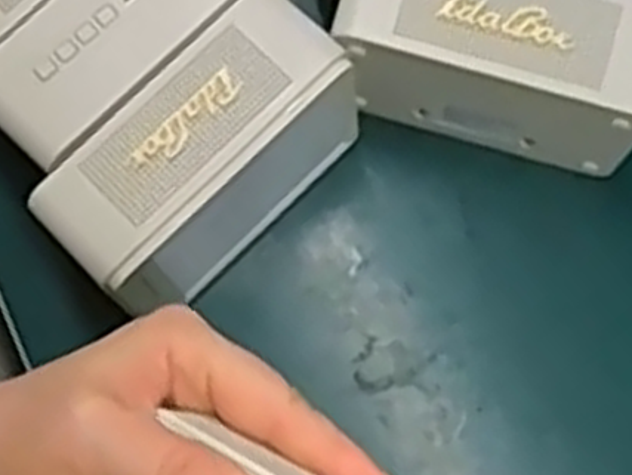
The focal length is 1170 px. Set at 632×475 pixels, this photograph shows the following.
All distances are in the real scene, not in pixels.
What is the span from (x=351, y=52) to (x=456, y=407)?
0.175 m

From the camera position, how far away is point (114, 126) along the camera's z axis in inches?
18.75

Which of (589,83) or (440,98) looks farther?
(440,98)

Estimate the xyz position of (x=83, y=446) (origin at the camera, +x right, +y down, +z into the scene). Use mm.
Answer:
(-61, 55, 304)

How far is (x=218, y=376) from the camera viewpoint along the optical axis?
343 mm

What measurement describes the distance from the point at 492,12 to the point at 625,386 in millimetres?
191

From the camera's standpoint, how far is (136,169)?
47.0cm

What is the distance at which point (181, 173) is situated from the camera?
47.0 centimetres

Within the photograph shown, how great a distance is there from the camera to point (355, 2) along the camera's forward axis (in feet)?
1.617

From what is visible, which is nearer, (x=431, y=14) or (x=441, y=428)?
(x=431, y=14)

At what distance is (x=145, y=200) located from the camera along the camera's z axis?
1.530 feet

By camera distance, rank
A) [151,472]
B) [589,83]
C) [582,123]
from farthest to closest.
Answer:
1. [582,123]
2. [589,83]
3. [151,472]

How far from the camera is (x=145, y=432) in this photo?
0.305 m

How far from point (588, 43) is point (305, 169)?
0.148 m

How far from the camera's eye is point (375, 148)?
0.584 meters

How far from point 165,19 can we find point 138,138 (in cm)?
5.2

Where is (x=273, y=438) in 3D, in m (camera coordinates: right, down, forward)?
(-0.013, 0.059, 0.340)

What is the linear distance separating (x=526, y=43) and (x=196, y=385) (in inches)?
8.58

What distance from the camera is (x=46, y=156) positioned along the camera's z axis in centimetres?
47.4

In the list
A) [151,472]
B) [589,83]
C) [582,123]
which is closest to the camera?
[151,472]

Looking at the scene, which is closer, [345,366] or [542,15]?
[542,15]

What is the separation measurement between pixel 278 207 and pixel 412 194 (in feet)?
0.229

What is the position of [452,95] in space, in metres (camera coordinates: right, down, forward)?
(0.063, -0.065, 0.540)
